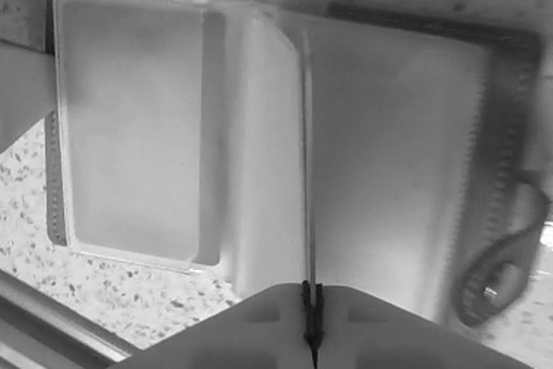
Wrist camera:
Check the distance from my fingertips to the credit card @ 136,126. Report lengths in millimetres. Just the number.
116
